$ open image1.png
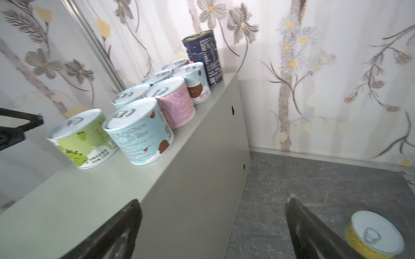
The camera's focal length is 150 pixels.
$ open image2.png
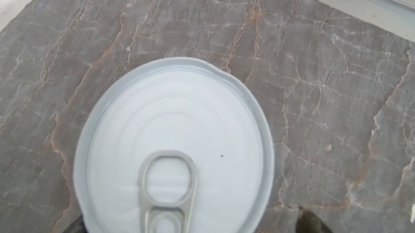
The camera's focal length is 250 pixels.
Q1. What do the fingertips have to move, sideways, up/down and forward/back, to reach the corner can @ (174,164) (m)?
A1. Left: 0.007 meters, up: 0.022 meters and forward: 0.009 meters.

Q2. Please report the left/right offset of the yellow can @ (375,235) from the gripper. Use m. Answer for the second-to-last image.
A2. Right: 0.336 meters.

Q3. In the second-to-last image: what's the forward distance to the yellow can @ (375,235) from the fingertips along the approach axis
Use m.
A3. 0.107 meters.

